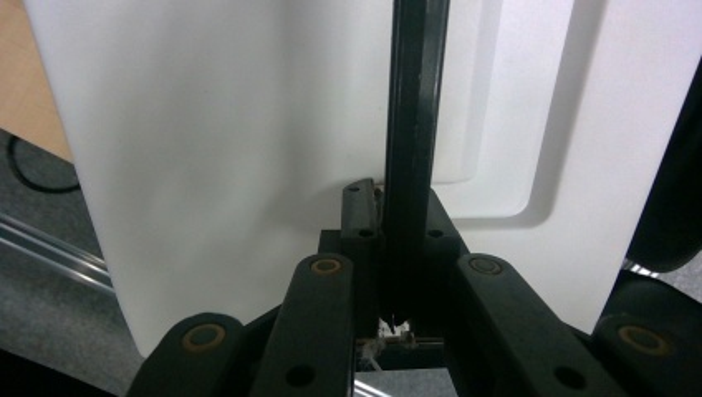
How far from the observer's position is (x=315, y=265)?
2.93 inches

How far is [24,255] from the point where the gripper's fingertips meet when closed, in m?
1.078

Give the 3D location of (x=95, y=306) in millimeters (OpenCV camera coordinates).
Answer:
(-652, 280, 912)

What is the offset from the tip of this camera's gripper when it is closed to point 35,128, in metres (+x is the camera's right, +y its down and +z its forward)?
(-0.215, -0.052, 0.119)

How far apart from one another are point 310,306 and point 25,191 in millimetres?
1035

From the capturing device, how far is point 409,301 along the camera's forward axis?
80 millimetres

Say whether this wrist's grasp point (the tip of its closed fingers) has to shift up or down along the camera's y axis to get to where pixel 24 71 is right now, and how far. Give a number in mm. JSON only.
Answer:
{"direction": "up", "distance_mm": 85}

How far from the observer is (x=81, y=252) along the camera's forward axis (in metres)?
0.863

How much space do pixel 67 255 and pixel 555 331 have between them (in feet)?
3.541

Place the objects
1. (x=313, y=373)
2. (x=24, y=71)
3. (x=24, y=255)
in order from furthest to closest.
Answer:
(x=24, y=255) > (x=24, y=71) > (x=313, y=373)

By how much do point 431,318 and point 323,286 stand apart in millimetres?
29

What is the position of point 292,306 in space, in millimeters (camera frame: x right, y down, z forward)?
(-10, 19, 63)

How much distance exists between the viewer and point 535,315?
6.0cm

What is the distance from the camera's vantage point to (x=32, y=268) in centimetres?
85.6

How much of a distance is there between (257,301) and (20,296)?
1.053 meters

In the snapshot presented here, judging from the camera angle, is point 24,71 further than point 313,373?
Yes

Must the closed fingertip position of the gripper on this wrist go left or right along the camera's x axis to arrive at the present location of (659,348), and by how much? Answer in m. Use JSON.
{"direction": "right", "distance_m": 0.038}

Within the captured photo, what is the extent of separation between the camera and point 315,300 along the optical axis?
0.211ft

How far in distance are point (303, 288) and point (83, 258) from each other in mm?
1031

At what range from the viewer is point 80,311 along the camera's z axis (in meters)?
0.910

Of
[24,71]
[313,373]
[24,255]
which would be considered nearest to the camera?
[313,373]

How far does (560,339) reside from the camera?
0.055 m

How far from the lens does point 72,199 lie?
0.823 m

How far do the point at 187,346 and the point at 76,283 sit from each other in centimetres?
107.1

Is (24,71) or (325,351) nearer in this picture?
(325,351)

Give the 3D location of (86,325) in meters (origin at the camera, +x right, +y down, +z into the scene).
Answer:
(-0.682, 0.331, 0.924)

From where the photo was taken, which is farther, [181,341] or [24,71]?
[24,71]
